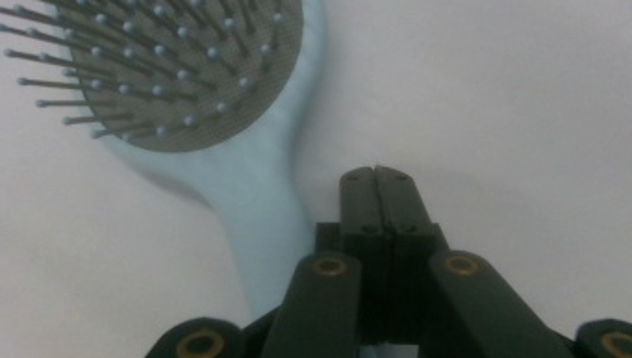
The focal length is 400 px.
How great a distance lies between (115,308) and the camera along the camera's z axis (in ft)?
0.405

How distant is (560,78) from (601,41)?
0.016 m

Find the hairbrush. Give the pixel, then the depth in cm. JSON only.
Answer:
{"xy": [176, 62], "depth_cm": 9.0}

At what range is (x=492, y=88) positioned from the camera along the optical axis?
10.9cm

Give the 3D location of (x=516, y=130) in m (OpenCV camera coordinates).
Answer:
(0.055, -0.013, 0.107)

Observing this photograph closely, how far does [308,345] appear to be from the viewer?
0.054 metres

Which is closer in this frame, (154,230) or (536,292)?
(536,292)

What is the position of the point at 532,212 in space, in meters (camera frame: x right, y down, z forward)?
(0.058, 0.009, 0.105)

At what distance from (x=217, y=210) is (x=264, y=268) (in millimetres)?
17

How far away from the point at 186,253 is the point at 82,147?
47 mm

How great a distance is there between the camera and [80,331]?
0.125 m

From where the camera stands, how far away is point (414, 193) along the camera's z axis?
0.285 ft

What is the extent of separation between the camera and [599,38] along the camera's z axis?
107 mm

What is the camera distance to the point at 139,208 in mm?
123

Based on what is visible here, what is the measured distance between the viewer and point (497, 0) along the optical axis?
0.366 ft

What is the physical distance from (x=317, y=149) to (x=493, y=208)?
51 mm

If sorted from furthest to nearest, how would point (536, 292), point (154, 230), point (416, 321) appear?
point (154, 230)
point (536, 292)
point (416, 321)

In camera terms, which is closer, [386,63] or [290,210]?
[290,210]
